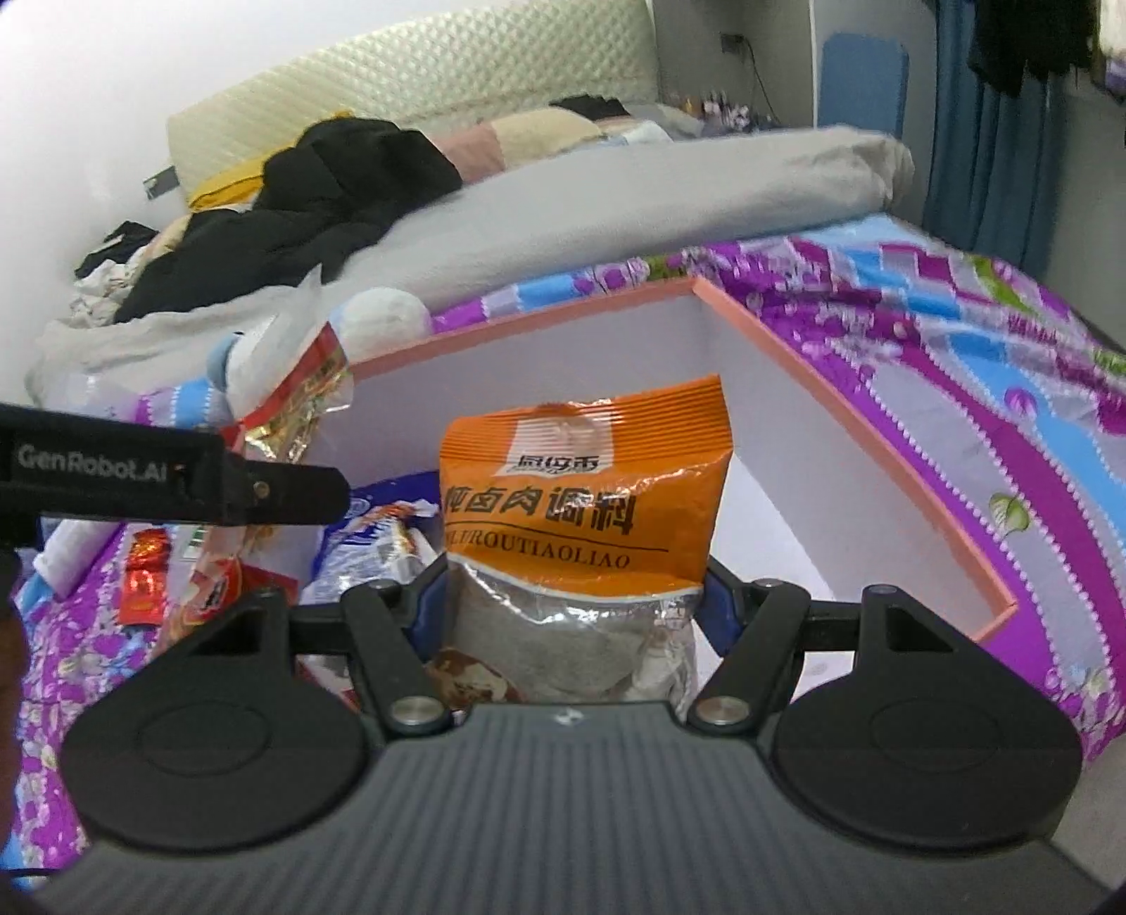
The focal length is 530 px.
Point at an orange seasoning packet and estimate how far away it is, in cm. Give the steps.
Location: (580, 516)
Edges: (444, 535), (709, 547)
Span in pixels = sqrt((709 - 444)**2 + (547 - 535)**2) = 265 px
Physical span ~ 6.6 cm
Distance from the camera = focal length * physical span / span in pixels = 530 * 6.6 / 265 = 13.2 cm
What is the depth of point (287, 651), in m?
0.064
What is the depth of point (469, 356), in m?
0.359
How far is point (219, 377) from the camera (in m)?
0.459
